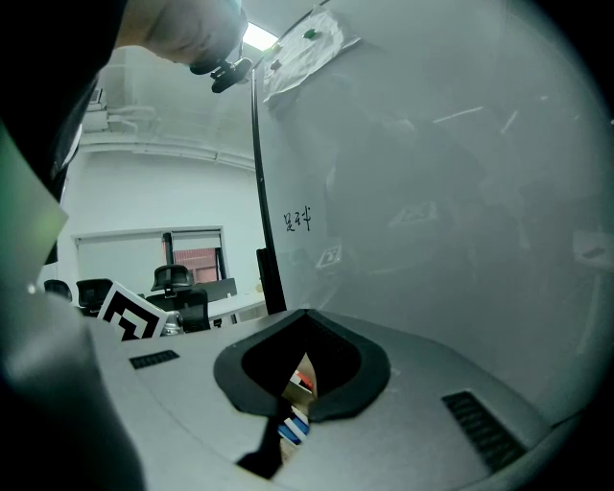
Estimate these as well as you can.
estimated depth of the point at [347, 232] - 0.4 feet
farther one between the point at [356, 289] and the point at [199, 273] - the point at [199, 273]
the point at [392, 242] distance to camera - 0.4 feet
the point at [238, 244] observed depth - 6.9 feet
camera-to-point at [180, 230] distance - 5.4 feet
